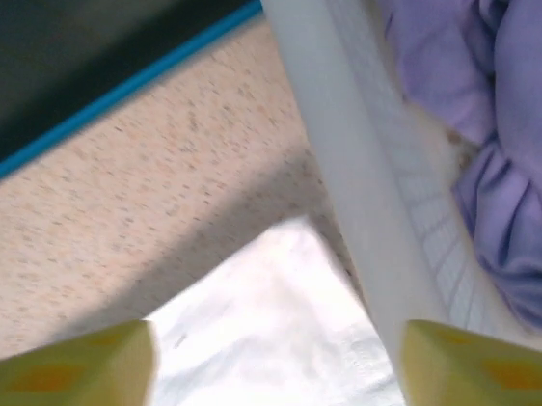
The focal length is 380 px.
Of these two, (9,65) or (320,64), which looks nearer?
(320,64)

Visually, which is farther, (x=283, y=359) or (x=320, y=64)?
(x=283, y=359)

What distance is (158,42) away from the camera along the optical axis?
242 mm

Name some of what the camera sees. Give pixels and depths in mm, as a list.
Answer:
- lavender t-shirt (481, 108): 146 mm

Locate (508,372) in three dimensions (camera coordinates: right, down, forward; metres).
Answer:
(0.044, 0.032, 0.070)

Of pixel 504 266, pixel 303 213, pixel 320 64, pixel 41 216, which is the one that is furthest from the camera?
pixel 41 216

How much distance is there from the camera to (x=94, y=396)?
6.6 cm

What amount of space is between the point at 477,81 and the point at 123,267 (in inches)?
8.77

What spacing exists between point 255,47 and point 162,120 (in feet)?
0.24

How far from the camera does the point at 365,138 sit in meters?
0.11

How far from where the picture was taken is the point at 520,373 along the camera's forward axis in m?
0.07

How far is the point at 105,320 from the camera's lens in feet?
0.82

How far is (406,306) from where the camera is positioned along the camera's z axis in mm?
101

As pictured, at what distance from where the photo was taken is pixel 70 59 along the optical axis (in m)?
0.23

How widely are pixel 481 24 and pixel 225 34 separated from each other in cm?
14.6

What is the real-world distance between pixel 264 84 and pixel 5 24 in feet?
0.45

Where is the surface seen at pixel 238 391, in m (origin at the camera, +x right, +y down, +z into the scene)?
(-0.019, 0.111, 0.222)

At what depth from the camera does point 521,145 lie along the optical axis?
0.14m
